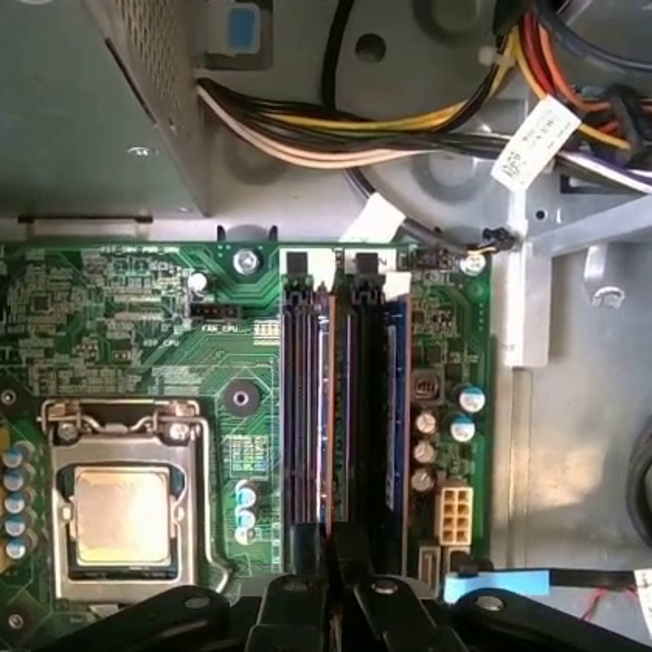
Is the square silver processor socket under 1.3 cm wide?
(A) No (B) Yes
Answer: (A)
Express, in the camera's frame, the shift needed to bring the green motherboard at pixel column 56, row 433 to the location of the square silver processor socket at pixel column 121, row 503: left/right, up/down, forward/back.
(A) left: 2 cm, down: 2 cm and forward: 0 cm (B) left: 2 cm, up: 2 cm and forward: 0 cm (C) right: 2 cm, up: 2 cm and forward: 0 cm (D) right: 2 cm, down: 2 cm and forward: 0 cm
Answer: (D)
